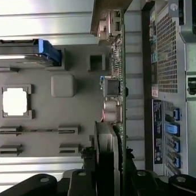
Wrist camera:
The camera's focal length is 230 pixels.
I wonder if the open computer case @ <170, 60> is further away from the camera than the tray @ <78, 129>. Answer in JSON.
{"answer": false}
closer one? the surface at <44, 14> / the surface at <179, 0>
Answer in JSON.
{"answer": "surface at <179, 0>"}
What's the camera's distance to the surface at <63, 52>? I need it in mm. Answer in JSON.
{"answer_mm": 378}
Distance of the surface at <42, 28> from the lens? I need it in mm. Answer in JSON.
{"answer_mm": 420}
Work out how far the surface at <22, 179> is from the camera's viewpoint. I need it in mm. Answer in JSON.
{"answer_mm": 437}
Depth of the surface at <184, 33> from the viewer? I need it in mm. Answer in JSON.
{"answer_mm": 268}
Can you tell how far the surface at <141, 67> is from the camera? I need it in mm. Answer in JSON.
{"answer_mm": 423}
